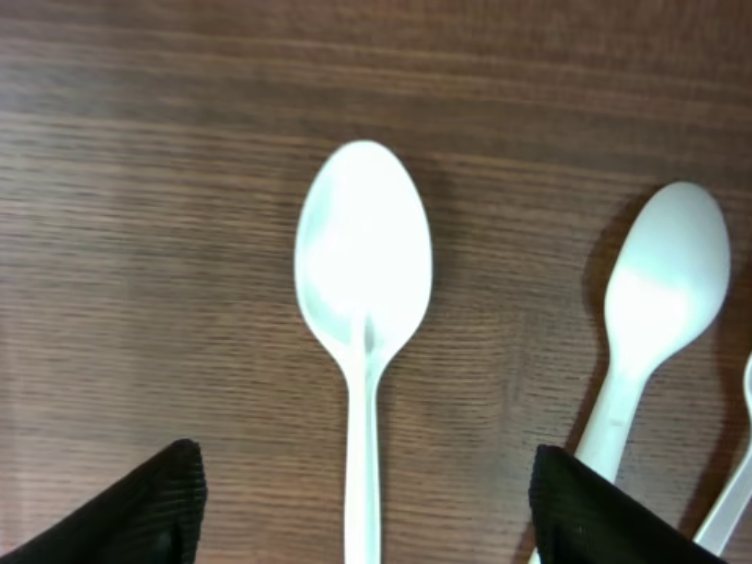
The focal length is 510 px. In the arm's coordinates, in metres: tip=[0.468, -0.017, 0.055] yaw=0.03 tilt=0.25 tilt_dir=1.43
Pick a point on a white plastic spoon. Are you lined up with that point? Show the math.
White plastic spoon: at (669, 281)
Spot straight below the gripper: (358, 363)
Gap right in the picture ~ 0.087 m
Gap up in the picture ~ 0.026 m
Picture right, in the arm's axes = (cos(yaw), sin(yaw)) = (cos(0.03), sin(0.03)) = (1.000, 0.030)
Picture up, in the arm's axes = (-sin(yaw), cos(yaw)) = (-0.030, 1.000)
Move = gap right * picture right + gap up * picture up = 0.087 * (1.000, 0.030) + 0.026 * (-0.030, 1.000) = (0.086, 0.029) m
New position = tip + move = (0.468, -0.017) + (0.086, 0.029) = (0.554, 0.012) m
Distance to move = sqrt(0.086**2 + 0.029**2) = 0.091 m
Lined up (within 0.02 m)? 0.091 >= 0.02, so no
